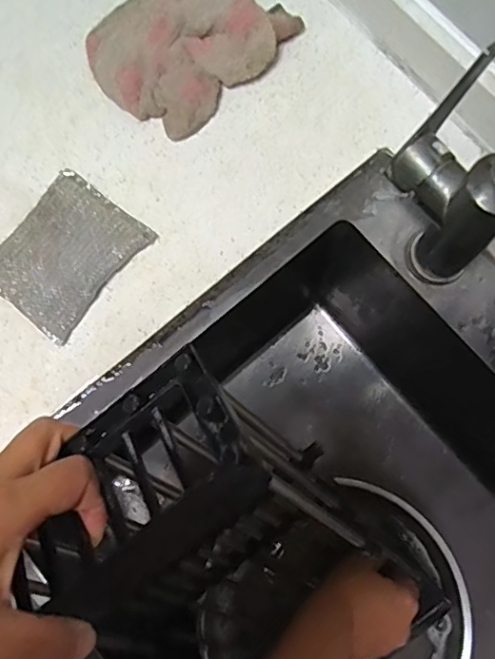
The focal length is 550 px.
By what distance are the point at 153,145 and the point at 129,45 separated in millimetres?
81

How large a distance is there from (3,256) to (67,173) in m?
0.08

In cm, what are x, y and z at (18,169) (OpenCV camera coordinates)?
(-18.2, -12.7, 43.8)

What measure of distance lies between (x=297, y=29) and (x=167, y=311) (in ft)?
0.88

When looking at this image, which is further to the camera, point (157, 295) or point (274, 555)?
point (274, 555)

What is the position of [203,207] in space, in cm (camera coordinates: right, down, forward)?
(-3.5, -9.6, 43.6)

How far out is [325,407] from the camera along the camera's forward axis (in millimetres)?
620

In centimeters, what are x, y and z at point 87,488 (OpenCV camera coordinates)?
(-7.6, 7.5, 25.9)

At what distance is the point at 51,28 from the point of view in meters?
0.46

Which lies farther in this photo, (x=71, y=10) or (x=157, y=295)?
(x=71, y=10)

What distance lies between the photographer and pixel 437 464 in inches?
23.60

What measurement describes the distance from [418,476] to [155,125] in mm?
445

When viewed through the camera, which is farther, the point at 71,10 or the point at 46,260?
the point at 71,10

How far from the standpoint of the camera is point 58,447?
28.0cm

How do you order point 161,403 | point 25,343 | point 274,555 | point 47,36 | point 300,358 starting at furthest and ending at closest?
1. point 300,358
2. point 274,555
3. point 47,36
4. point 25,343
5. point 161,403

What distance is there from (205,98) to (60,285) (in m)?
0.19

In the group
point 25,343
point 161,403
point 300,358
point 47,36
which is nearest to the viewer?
point 161,403

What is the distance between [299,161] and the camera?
45.1cm

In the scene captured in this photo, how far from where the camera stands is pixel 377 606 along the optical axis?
0.42m

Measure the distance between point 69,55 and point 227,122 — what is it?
143 millimetres

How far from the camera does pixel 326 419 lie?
2.024 ft

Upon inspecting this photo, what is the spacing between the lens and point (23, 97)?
0.45 metres

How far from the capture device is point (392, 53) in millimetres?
469
